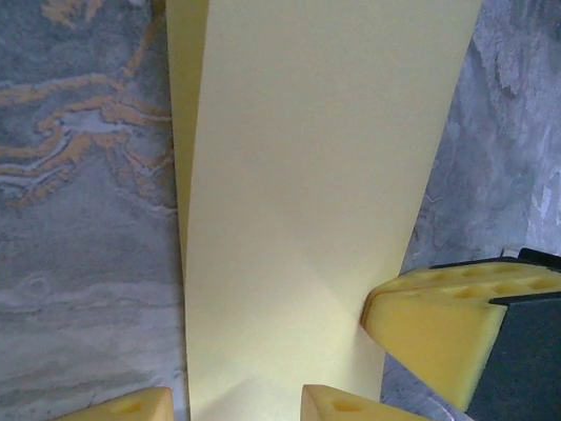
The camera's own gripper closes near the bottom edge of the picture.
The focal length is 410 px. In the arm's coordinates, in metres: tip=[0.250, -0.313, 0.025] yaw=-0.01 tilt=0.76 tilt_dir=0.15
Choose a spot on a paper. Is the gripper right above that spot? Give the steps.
Paper: pixel (308, 201)
Spot straight below the gripper: (204, 386)
Offset right in the picture ≈ 0.033 m
Offset up in the picture ≈ 0.040 m
Picture right, in the arm's axes = (cos(yaw), sin(yaw)) = (cos(-0.01), sin(-0.01)) = (1.000, -0.010)
Picture up, in the arm's axes = (-sin(yaw), cos(yaw)) = (0.010, 1.000)
Move = offset right × picture right + offset up × picture up = 0.033 × (1.000, -0.010) + 0.040 × (0.010, 1.000) = (0.033, 0.040) m
New position = tip + move = (0.250, -0.313) + (0.033, 0.040) = (0.283, -0.273) m
Distance to move = √(0.033² + 0.040²) = 0.052 m
Lined up (within 0.02 m)? 0.052 ≥ 0.02, so no
